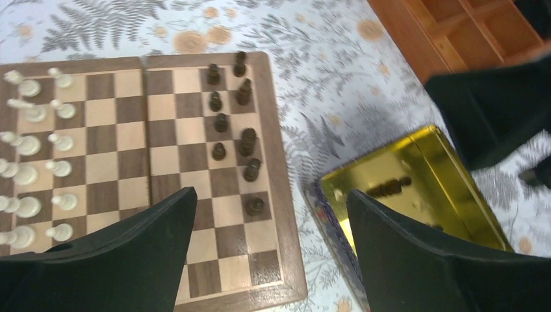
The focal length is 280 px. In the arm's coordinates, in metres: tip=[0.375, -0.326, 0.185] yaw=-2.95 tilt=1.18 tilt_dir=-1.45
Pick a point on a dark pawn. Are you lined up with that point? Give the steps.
Dark pawn: at (251, 171)
Going straight down, the gripper lands at: (250, 219)
Error right in the image ≈ -0.003 m
Error up in the image ≈ 0.042 m
Image right, in the arm's axes = (cos(yaw), sin(yaw)) = (cos(-2.95), sin(-2.95)) = (-0.982, -0.190)
Image up, in the arm's axes = (-sin(yaw), cos(yaw)) = (0.190, -0.982)
Move = error right * image right + error up * image up = -0.003 * (-0.982, -0.190) + 0.042 * (0.190, -0.982) = (0.011, -0.041) m
Target = tip + move = (0.375, -0.326) + (0.011, -0.041) = (0.386, -0.367) m
Distance to move = sqrt(0.011^2 + (-0.041)^2) = 0.042 m
Lined up (within 0.02 m)? 0.042 >= 0.02, so no
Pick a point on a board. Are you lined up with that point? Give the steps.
Board: at (243, 269)
Going straight down, the gripper lands at: (250, 219)
Error right in the image ≈ -0.005 m
Error up in the image ≈ -0.049 m
Image right, in the arm's axes = (cos(yaw), sin(yaw)) = (cos(-2.95), sin(-2.95)) = (-0.982, -0.190)
Image up, in the arm's axes = (-sin(yaw), cos(yaw)) = (0.190, -0.982)
Move = error right * image right + error up * image up = -0.005 * (-0.982, -0.190) + (-0.049) * (0.190, -0.982) = (-0.004, 0.049) m
Target = tip + move = (0.375, -0.326) + (-0.004, 0.049) = (0.371, -0.277) m
Distance to move = sqrt((-0.004)^2 + 0.049^2) = 0.049 m
Lined up (within 0.02 m)? 0.049 >= 0.02, so no
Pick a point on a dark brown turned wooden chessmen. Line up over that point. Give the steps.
Dark brown turned wooden chessmen: at (240, 68)
Going straight down, the gripper lands at: (250, 219)
Error right in the image ≈ -0.019 m
Error up in the image ≈ 0.170 m
Image right, in the arm's axes = (cos(yaw), sin(yaw)) = (cos(-2.95), sin(-2.95)) = (-0.982, -0.190)
Image up, in the arm's axes = (-sin(yaw), cos(yaw)) = (0.190, -0.982)
Move = error right * image right + error up * image up = -0.019 * (-0.982, -0.190) + 0.170 * (0.190, -0.982) = (0.051, -0.163) m
Target = tip + move = (0.375, -0.326) + (0.051, -0.163) = (0.426, -0.489) m
Distance to move = sqrt(0.051^2 + (-0.163)^2) = 0.171 m
Already lined up (within 0.02 m)? 0.171 >= 0.02, so no
